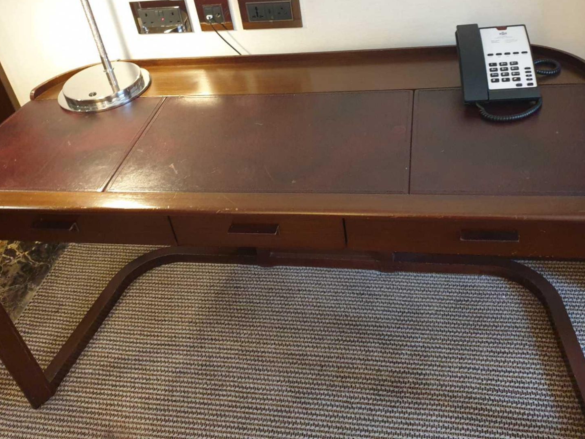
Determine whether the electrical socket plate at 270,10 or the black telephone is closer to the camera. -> The black telephone
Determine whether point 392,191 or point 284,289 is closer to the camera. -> Point 392,191
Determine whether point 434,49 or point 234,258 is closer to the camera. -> Point 434,49
